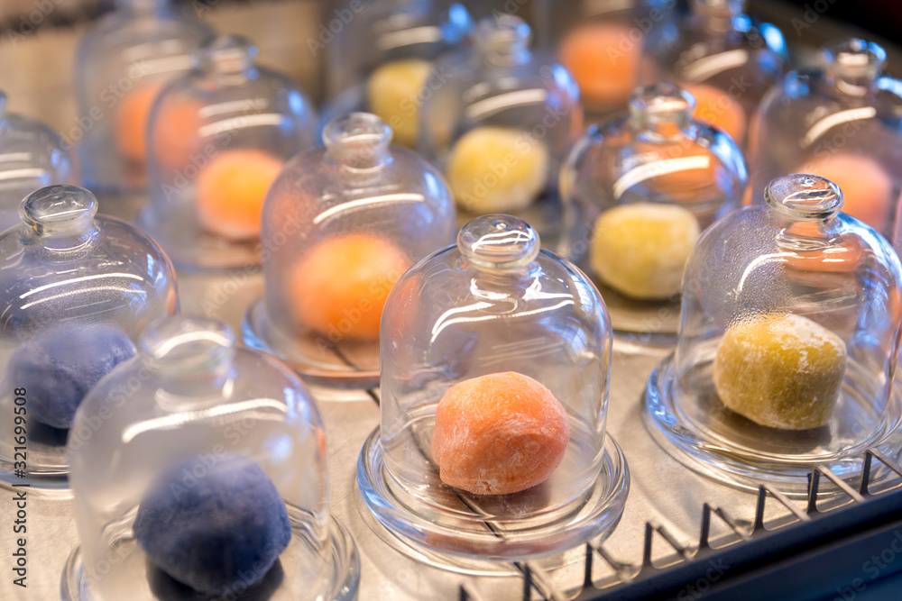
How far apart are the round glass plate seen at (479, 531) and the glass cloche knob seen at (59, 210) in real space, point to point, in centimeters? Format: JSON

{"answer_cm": 17.9}

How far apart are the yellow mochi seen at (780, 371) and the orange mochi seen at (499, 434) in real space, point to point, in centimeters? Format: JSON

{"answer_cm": 10.4}

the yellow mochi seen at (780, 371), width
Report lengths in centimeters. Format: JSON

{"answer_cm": 4.4}

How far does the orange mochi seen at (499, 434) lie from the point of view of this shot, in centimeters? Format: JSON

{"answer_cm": 49.6}

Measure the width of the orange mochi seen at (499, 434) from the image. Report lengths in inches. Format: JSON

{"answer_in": 1.7}

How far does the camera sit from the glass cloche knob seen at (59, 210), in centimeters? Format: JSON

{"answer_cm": 53.6}

